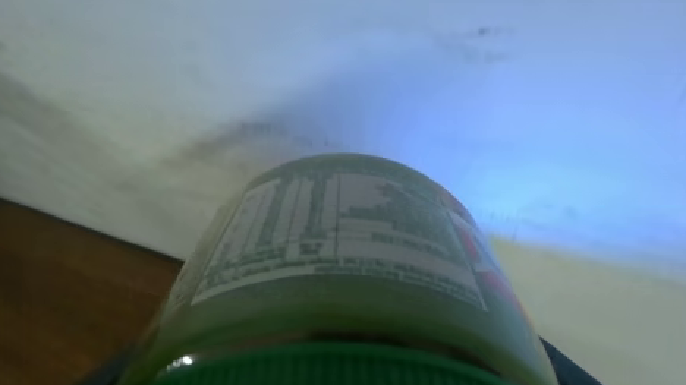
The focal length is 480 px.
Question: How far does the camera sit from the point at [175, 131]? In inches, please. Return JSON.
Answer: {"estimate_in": 9.9}

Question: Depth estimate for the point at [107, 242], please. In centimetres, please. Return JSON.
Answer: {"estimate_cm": 38.7}

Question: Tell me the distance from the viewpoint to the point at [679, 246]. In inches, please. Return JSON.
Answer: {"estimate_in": 6.7}

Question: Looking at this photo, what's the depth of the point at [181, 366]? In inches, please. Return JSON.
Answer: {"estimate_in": 2.5}

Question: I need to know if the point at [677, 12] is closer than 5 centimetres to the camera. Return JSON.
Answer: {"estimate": false}

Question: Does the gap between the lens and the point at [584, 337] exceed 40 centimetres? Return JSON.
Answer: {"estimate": false}

